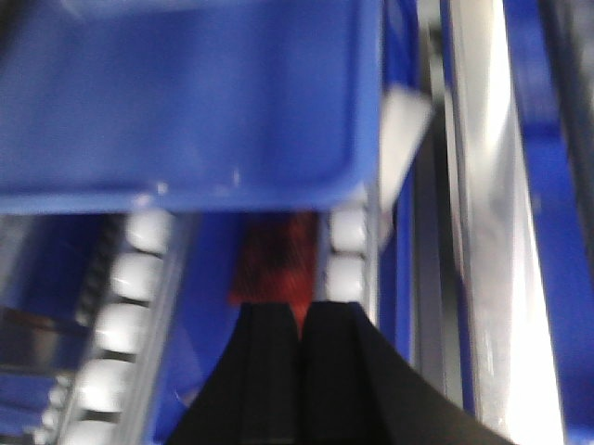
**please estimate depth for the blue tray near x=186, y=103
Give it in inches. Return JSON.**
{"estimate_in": 12.8}

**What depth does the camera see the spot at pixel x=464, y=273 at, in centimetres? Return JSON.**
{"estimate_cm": 26.5}

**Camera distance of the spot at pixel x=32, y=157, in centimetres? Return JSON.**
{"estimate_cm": 32.4}

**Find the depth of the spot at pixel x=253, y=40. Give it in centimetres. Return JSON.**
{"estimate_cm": 34.4}

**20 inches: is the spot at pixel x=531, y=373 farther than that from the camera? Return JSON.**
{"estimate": false}

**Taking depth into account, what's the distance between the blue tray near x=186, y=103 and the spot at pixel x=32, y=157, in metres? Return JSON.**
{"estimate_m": 0.113}

